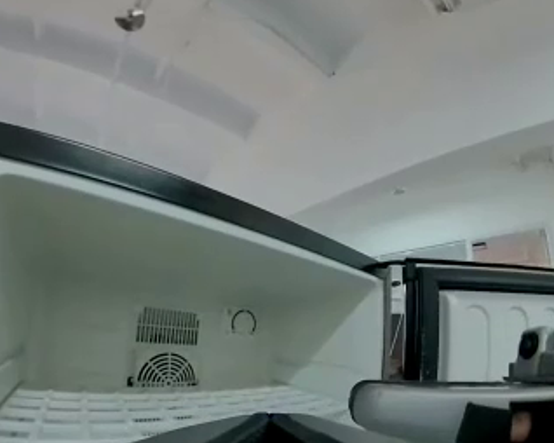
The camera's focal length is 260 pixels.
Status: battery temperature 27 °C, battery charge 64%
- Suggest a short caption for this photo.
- Open, empty fridge beneath a white ceiling
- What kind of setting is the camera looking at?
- Inside an open fridge, indoors
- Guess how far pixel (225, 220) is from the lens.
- 0.19 metres
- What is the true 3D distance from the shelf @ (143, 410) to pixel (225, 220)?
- 0.19 metres
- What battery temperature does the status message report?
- 27 °C
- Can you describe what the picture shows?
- A wide-angle view looks into an empty white fridge compartment with vents on its back wall and a slatted shelf, its door open to the right and a white ceiling above.
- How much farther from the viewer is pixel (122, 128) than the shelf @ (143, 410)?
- 3.02 metres
